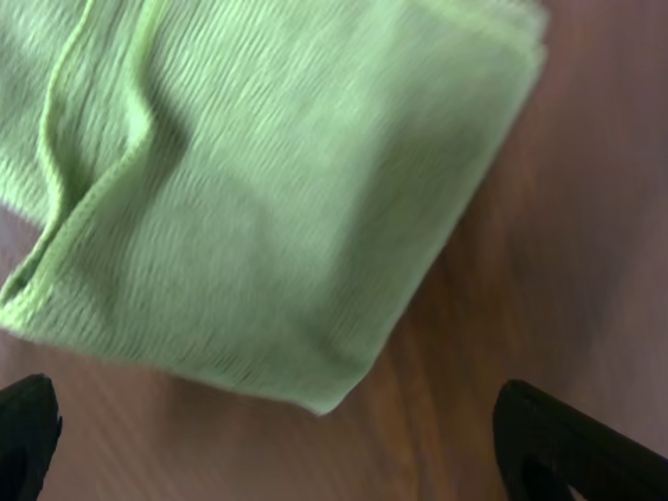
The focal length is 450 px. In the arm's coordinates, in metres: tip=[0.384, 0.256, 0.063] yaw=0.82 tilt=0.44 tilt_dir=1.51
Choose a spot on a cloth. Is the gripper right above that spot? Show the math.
Cloth: at (245, 195)
Where the gripper would land: (202, 317)
Offset right in the picture ≈ 0.013 m
Offset up in the picture ≈ 0.043 m
Picture right, in the arm's axes = (cos(yaw), sin(yaw)) = (cos(0.82), sin(0.82)) = (0.682, 0.731)
Picture up, in the arm's axes = (-sin(yaw), cos(yaw)) = (-0.731, 0.682)
Move = offset right × picture right + offset up × picture up = 0.013 × (0.682, 0.731) + 0.043 × (-0.731, 0.682) = (-0.023, 0.039) m
Target = tip + move = (0.384, 0.256) + (-0.023, 0.039) = (0.361, 0.295) m
Distance to move = √((-0.023)² + 0.039²) = 0.045 m
Lined up (within 0.02 m)? 0.045 ≥ 0.02, so no
